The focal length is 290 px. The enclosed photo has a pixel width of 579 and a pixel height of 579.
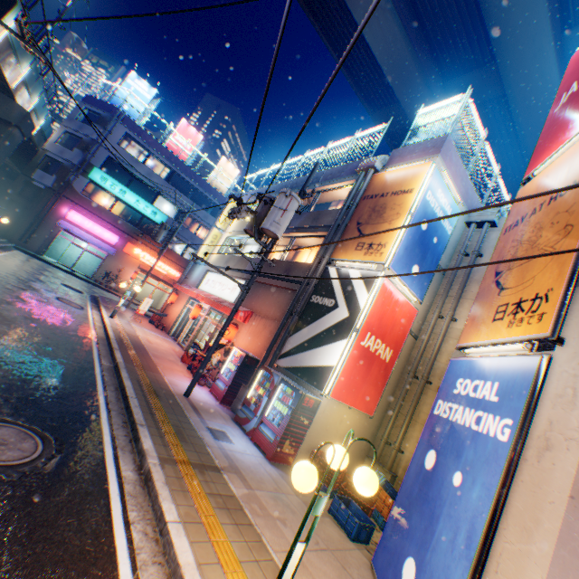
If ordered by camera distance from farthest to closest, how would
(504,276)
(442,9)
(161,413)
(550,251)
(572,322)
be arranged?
(442,9) → (161,413) → (504,276) → (550,251) → (572,322)

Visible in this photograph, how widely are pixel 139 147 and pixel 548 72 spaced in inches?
1324

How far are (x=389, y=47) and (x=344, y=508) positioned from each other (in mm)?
26069

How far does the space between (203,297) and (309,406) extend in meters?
10.4

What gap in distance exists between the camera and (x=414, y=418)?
33.3ft

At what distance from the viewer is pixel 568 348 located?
384cm

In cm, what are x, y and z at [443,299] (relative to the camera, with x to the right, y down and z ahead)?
(599, 40, 1124)

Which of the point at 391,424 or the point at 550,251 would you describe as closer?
the point at 550,251

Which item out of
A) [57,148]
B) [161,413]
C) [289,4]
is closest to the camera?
[289,4]

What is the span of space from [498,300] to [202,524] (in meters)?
6.51

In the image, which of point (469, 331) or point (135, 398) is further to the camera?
point (135, 398)

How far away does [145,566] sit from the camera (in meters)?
3.53

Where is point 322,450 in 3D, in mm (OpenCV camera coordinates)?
(997, 4877, 8742)

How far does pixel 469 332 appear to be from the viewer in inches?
245

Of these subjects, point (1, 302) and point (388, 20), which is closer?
point (1, 302)

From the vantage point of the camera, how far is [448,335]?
35.4 feet

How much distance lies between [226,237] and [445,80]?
20.2m

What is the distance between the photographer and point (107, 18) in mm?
5918

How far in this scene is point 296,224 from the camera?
1549 centimetres

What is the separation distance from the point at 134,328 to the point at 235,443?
11054mm

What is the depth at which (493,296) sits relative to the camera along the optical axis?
19.5 feet

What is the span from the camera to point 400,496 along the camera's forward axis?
18.7ft

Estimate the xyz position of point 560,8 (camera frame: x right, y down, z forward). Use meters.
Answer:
(14.72, -15.26, 15.73)
